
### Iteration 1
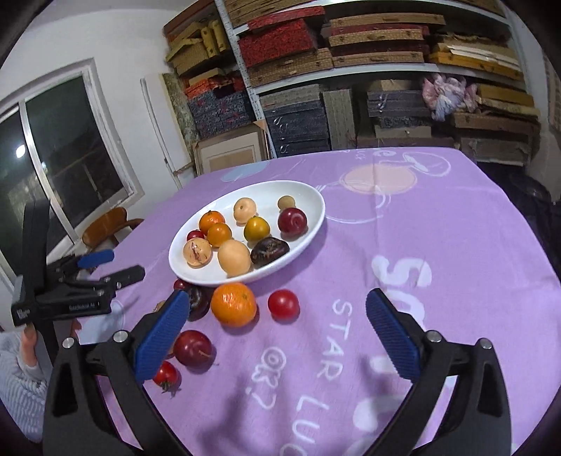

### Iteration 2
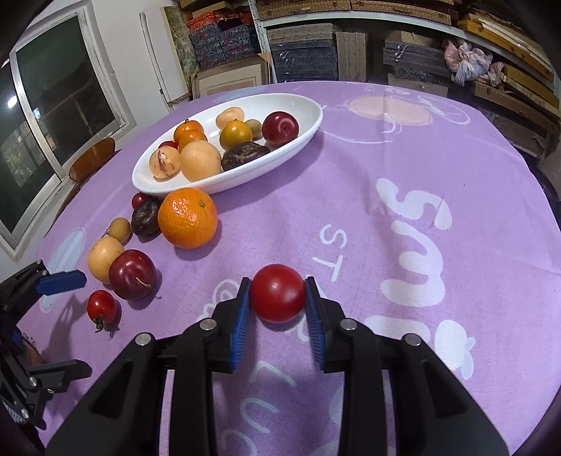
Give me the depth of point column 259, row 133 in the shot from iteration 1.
128.4 centimeters

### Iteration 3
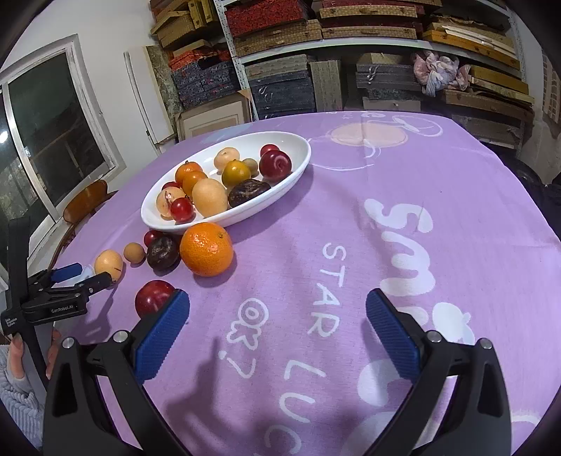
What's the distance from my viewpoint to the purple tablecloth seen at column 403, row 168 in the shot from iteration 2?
18.9 centimeters
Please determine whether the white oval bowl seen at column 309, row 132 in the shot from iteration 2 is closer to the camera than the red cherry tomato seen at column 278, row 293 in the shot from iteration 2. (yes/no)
no

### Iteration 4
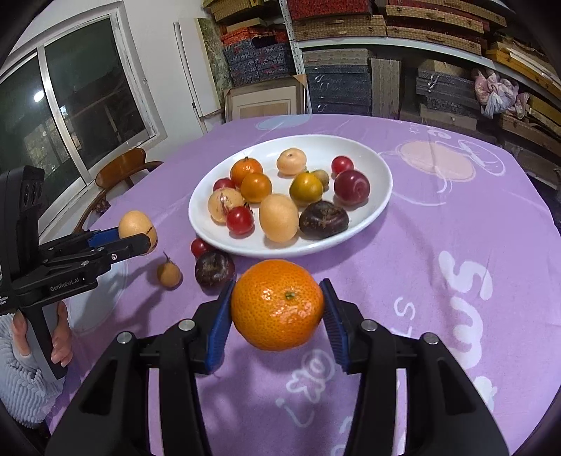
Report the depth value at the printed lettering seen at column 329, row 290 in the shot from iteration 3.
15.6 centimeters

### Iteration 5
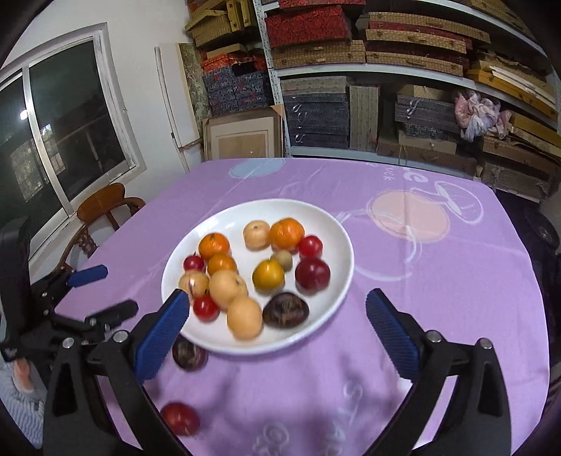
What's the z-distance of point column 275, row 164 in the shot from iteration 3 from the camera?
25.3 centimeters
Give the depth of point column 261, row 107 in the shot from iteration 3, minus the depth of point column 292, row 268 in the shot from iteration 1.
98.1 centimeters
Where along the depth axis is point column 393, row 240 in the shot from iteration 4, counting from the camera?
20.3 centimeters
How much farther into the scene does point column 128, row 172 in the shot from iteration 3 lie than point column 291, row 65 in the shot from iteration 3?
18.0 centimeters
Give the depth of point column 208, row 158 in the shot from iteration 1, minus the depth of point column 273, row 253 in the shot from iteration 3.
131.6 centimeters
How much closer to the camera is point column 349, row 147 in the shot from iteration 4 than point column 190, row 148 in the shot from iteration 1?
127.2 centimeters
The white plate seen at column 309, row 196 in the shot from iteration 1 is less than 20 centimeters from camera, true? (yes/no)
no
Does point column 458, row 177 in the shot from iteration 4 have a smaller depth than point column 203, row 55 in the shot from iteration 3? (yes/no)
yes
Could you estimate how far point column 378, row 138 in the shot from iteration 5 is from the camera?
107.6 centimeters
